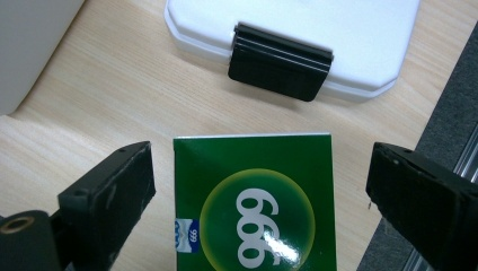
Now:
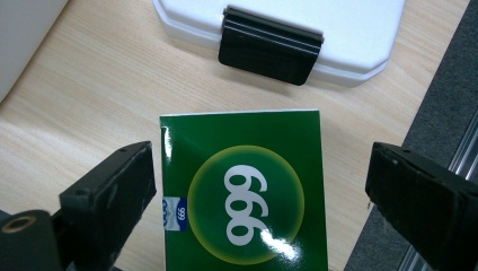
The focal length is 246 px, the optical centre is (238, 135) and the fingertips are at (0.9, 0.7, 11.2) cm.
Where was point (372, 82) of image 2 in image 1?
[380, 99]
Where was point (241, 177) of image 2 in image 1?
[253, 200]
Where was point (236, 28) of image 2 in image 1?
[246, 45]
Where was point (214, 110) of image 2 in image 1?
[224, 126]
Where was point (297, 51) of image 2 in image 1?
[307, 69]
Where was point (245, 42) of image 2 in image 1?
[255, 58]
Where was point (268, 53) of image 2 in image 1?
[278, 70]
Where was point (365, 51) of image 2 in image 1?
[375, 69]
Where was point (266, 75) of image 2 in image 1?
[275, 91]
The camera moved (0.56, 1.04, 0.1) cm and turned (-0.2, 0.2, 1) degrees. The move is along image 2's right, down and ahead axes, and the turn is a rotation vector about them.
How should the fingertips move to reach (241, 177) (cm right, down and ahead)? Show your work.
Match in image 1: (253, 200)
Lens distortion: small
Corrected for the turn = (253, 200) rotated by (0.2, -0.2, -1) degrees = (253, 199)
Shift in y = 199 - 177 = 22 px
Pixels from centre = 199 - 135 = 64 px
Depth = (focal length · move down - pixels from centre · move ahead) / shift = (246 · 1.04 - 64 · 0.1) / 22 = (255.84 - 6.4) / 22 = 249.44 / 22 = 11.3 cm
Right of the camera = (x - centre x) · depth / focal length = (241 - 238) · 11.3 / 246 = 0.1 cm
Down from the camera = (y - centre y) · depth / focal length = (177 - 135) · 11.3 / 246 = 1.9 cm
From the fingertips = (right, down, depth) - fingertips = (0.1, 1.9, 11.3) - (0.9, 0.7, 11.2) = (-0.8, 1.2, 0.1) cm
Would the fingertips close on that exact spot? maybe
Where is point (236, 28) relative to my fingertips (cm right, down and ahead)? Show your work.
Match in image 1: (246, 45)
Lens distortion: small
Corrected for the turn = (246, 45) rotated by (0.2, -0.2, -1) degrees = (244, 44)
Shift in y = 44 - 28 = 16 px
Pixels from centre = 44 - 135 = -91 px
Depth = (focal length · move down - pixels from centre · move ahead) / shift = (246 · 1.04 - (-91) · 0.1) / 16 = (255.84 - (-9.1)) / 16 = 264.94 / 16 = 16.6 cm
Right of the camera = (x - centre x) · depth / focal length = (236 - 238) · 16.6 / 246 = -0.1 cm
Down from the camera = (y - centre y) · depth / focal length = (28 - 135) · 16.6 / 246 = -7.2 cm
From the fingertips = (right, down, depth) - fingertips = (-0.1, -7.2, 16.6) - (0.9, 0.7, 11.2) = (-1.0, -7.9, 5.4) cm
Would the fingertips close on that exact spot? no
